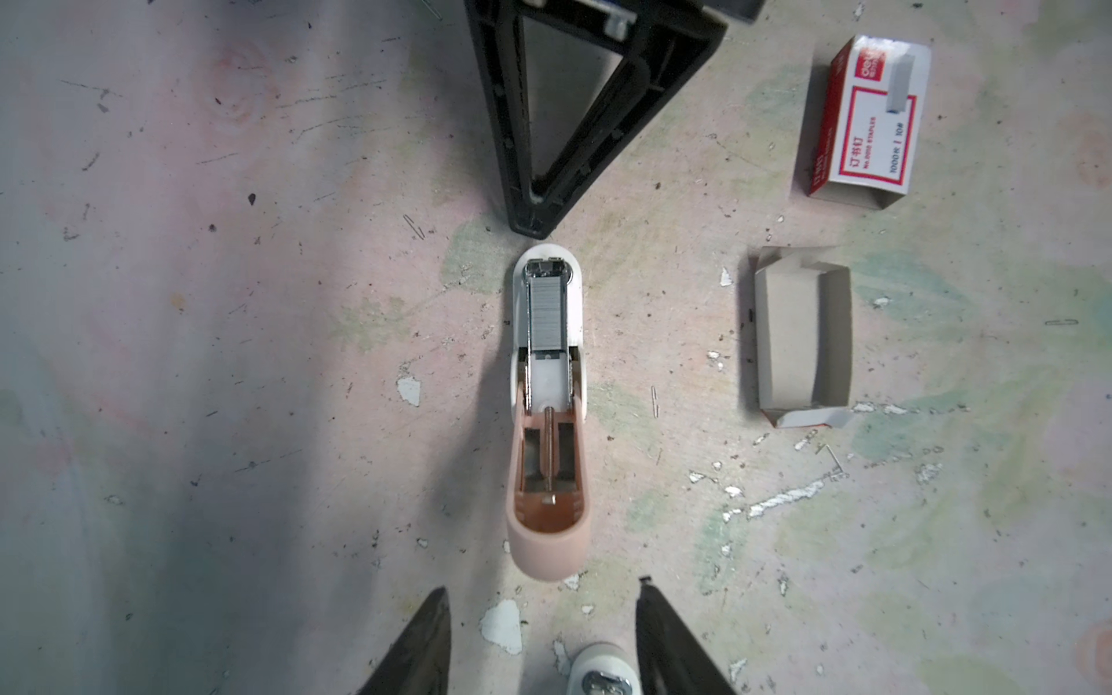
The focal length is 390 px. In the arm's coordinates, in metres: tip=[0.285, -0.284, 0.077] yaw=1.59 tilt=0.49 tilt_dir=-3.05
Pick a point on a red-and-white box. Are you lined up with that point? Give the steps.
Red-and-white box: at (882, 68)
Spot straight below the gripper: (544, 512)
Offset right in the picture ≈ 0.128 m
Offset up in the picture ≈ 0.160 m
Picture right, in the arm's axes = (cos(yaw), sin(yaw)) = (cos(1.59), sin(1.59)) = (-0.019, 1.000)
Picture up, in the arm's axes = (-sin(yaw), cos(yaw)) = (-1.000, -0.019)
Move = offset right × picture right + offset up × picture up = 0.128 × (-0.019, 1.000) + 0.160 × (-1.000, -0.019) = (-0.162, 0.125) m
Goal = tip + move = (0.285, -0.284) + (-0.162, 0.125) = (0.123, -0.159) m
Distance to move = √((-0.162)² + 0.125²) = 0.205 m
Lined up (within 0.02 m)? 0.205 ≥ 0.02, so no
